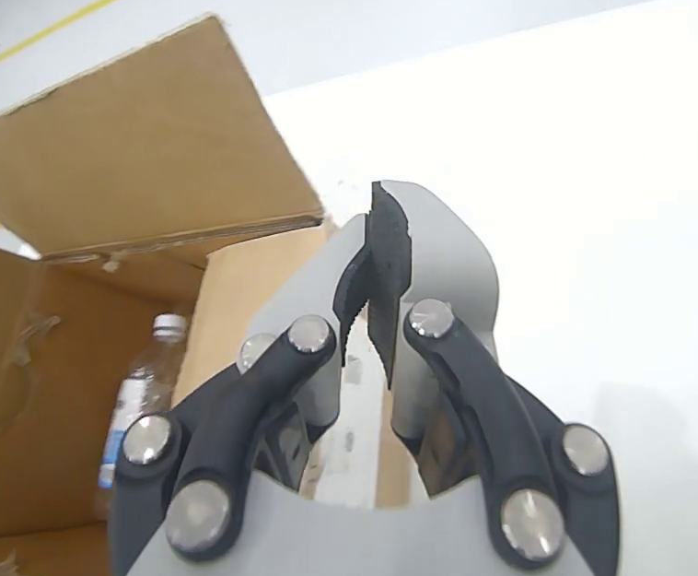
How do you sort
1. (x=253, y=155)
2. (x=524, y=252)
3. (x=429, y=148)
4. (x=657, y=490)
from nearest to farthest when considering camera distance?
(x=253, y=155)
(x=657, y=490)
(x=524, y=252)
(x=429, y=148)

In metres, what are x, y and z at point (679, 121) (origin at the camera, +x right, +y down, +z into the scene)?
(0.264, -0.130, 0.317)

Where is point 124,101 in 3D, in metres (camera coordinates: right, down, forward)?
(-0.121, -0.098, 0.227)

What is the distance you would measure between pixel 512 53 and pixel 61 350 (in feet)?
1.673

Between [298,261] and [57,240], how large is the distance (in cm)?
22.9

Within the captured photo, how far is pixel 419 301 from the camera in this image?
98 mm

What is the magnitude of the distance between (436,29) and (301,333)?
1403mm

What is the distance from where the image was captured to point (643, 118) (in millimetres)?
331

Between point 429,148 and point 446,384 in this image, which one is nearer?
point 446,384

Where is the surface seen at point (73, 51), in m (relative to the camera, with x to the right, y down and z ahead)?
(-1.618, -1.351, 2.410)

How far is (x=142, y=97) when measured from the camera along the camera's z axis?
22.2 cm

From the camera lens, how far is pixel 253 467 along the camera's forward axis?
0.243 feet

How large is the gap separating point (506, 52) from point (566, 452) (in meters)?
0.443

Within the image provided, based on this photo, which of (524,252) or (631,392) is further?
(524,252)

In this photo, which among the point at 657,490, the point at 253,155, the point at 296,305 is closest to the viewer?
the point at 296,305

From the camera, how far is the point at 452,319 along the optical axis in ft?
0.290

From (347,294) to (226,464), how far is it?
0.151 ft

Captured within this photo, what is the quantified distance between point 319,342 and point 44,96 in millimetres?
251

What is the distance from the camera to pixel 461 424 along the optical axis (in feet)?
0.263

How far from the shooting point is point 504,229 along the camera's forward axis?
371 mm

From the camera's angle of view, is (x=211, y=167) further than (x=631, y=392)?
No

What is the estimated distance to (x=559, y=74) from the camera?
0.375m

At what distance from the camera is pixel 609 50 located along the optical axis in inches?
14.06
